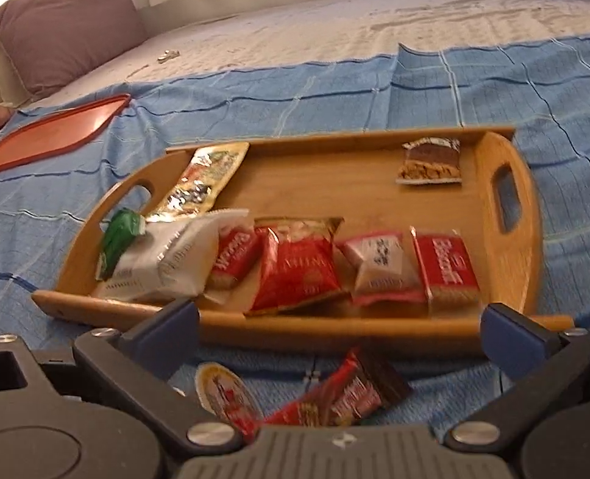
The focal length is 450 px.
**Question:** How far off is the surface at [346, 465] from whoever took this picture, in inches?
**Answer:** Somewhere near 2.1 in.

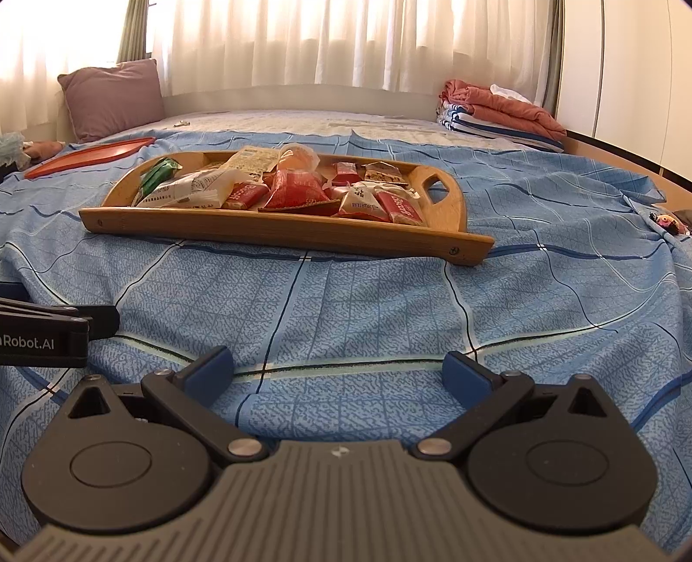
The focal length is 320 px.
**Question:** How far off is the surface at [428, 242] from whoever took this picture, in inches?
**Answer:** Somewhere near 9.3 in.

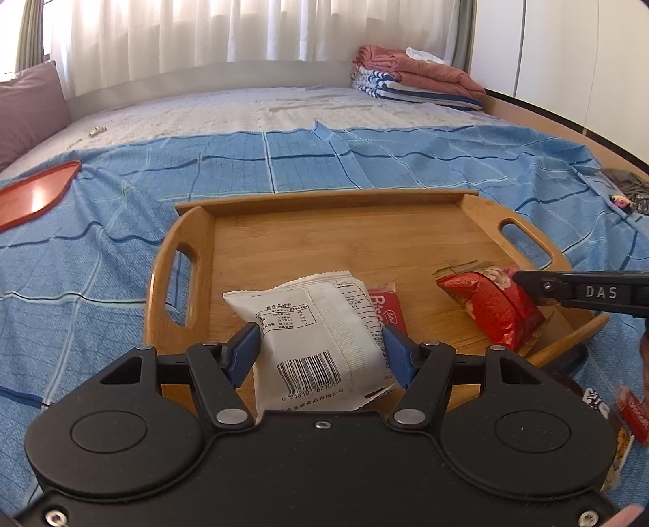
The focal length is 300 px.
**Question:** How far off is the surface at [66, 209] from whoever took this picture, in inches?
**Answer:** Somewhere near 12.6 in.

